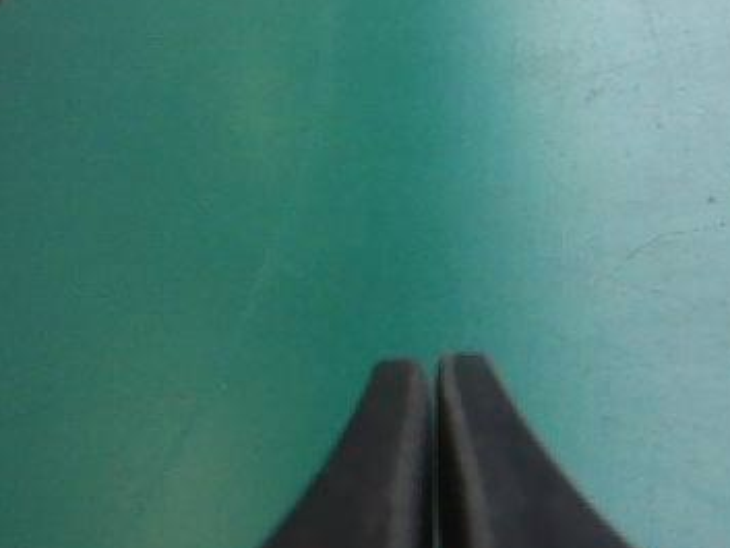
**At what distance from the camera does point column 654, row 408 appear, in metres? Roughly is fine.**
Roughly 0.32 m

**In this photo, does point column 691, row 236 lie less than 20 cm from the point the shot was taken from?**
Nope

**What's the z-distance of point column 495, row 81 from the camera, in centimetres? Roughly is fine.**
Roughly 45 cm

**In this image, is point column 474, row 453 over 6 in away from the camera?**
Nope

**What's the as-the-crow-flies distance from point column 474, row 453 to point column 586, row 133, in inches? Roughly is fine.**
Roughly 13 in

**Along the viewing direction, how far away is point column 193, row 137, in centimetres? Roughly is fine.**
Roughly 46 cm

